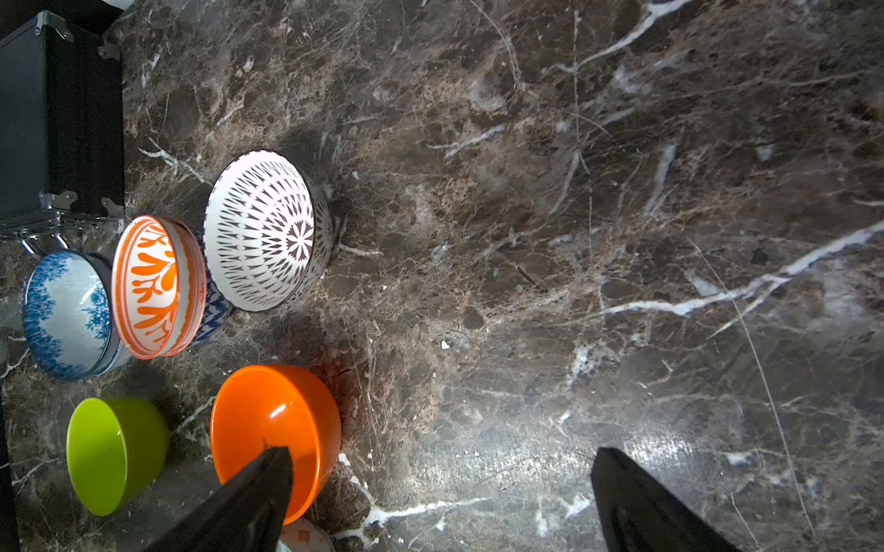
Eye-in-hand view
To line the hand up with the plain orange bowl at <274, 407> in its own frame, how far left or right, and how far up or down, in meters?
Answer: Move the gripper 0.146 meters to the left and 0.126 meters down.
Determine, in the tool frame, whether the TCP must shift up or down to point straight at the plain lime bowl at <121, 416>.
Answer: In the gripper's frame, pointing straight at the plain lime bowl at <121, 416> requires the gripper to move down.
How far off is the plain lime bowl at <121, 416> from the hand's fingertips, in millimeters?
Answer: 396 millimeters.
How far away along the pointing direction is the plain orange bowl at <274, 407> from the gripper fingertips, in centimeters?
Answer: 13.6 centimeters.
